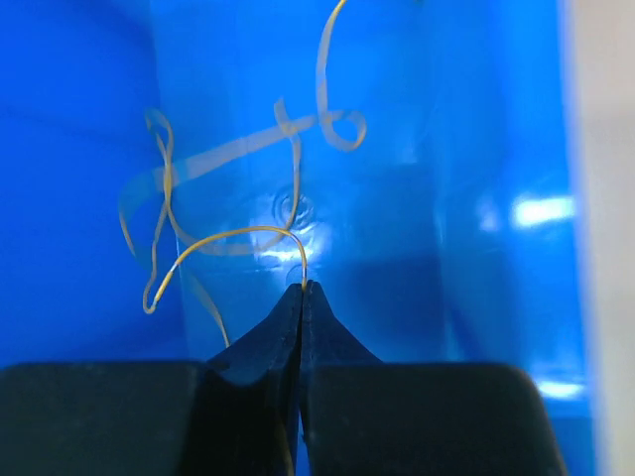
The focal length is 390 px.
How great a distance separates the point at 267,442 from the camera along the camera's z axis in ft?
0.191

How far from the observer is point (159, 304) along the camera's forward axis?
0.183m

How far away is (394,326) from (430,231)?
47 millimetres

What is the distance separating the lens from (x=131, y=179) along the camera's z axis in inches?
6.91

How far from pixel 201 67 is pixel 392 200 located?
0.114 m

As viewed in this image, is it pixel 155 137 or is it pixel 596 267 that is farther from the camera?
pixel 155 137

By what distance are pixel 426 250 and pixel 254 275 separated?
0.081 meters

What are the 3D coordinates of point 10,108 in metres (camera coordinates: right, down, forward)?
(-0.103, -0.044, 0.129)

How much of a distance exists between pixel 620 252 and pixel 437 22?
0.412 ft

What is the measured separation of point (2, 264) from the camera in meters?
0.118

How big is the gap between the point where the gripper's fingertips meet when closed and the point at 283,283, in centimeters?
3.8

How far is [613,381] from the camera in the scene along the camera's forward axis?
16.7cm

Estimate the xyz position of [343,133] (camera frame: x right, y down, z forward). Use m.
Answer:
(0.011, -0.049, 0.180)

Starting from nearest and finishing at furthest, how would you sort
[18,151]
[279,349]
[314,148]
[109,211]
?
[279,349], [18,151], [109,211], [314,148]

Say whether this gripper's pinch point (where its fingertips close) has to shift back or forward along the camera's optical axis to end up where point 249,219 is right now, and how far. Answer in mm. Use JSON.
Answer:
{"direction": "forward", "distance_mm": 38}

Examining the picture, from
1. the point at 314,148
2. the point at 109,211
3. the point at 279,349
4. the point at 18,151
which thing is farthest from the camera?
the point at 314,148

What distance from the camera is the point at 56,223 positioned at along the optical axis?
138 millimetres

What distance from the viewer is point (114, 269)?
16.1cm

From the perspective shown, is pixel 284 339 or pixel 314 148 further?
pixel 314 148

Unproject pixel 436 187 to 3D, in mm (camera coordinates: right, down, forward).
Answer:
(51, -23, 172)

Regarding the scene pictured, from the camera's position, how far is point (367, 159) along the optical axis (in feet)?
0.587

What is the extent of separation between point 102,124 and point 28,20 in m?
0.042

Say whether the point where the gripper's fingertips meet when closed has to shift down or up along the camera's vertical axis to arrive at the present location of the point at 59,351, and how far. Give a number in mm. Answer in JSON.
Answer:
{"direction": "down", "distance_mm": 19}

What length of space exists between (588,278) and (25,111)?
228 mm

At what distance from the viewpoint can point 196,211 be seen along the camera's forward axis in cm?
19.1

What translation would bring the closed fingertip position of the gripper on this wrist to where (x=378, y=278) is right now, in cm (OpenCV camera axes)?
(3.2, -0.2, 3.1)
